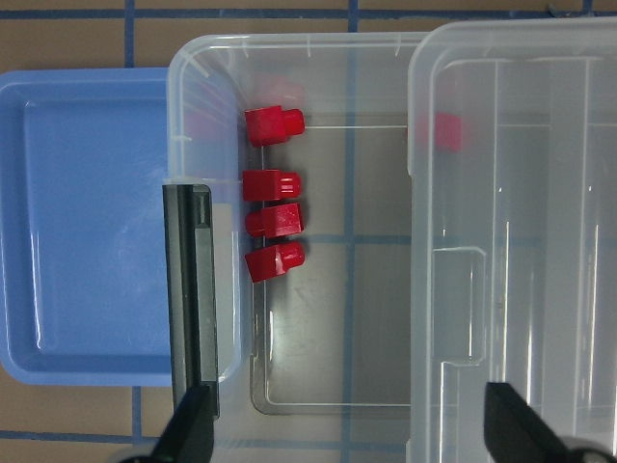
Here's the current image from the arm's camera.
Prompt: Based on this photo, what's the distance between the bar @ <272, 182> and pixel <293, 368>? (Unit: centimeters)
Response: Approx. 20.8 centimeters

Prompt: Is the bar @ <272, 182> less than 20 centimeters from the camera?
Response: No

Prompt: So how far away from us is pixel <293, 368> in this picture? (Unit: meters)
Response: Approx. 0.495 meters

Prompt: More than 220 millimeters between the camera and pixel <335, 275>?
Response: Yes

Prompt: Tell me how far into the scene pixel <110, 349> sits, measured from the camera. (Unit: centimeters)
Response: Approx. 50.2 centimeters

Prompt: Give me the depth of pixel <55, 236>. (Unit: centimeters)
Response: Approx. 49.3 centimeters

